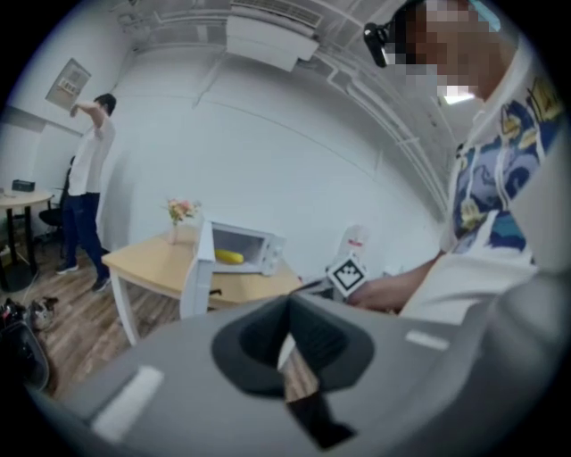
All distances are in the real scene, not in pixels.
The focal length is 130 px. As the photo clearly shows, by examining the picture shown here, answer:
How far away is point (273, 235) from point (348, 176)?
5.155ft

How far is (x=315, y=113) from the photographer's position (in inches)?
57.42

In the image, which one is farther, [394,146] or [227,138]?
[394,146]

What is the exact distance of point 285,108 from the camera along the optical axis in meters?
1.338

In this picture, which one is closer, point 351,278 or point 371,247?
point 351,278

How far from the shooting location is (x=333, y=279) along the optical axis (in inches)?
10.51

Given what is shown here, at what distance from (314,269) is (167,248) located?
1.610 m

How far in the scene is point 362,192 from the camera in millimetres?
1849

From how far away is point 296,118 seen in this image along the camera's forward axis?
1.397m

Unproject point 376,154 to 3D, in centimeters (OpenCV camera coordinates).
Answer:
(153.2, -126.0, 187.8)

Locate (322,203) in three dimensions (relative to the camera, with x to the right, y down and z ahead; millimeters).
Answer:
(447, -311, 1649)

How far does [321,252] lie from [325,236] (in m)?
0.209

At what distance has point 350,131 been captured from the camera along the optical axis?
1.660 m

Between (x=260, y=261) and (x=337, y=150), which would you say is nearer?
(x=260, y=261)

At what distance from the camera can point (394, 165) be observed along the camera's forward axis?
2.060m

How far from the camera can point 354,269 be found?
259 millimetres

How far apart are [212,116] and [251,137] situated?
0.522 m

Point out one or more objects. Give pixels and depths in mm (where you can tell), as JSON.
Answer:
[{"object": "person", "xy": [88, 178]}, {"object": "corn", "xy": [229, 258], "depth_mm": 645}]
